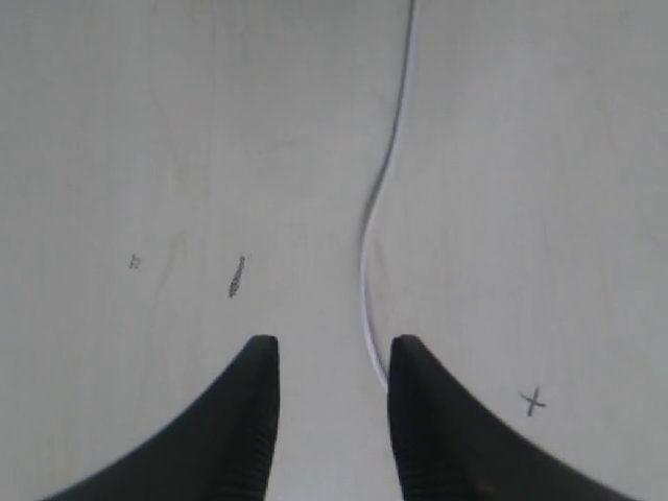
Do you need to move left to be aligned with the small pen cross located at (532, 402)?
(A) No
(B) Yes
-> A
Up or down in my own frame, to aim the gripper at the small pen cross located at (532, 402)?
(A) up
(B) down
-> B
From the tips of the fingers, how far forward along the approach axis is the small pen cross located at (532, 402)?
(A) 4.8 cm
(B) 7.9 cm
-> A
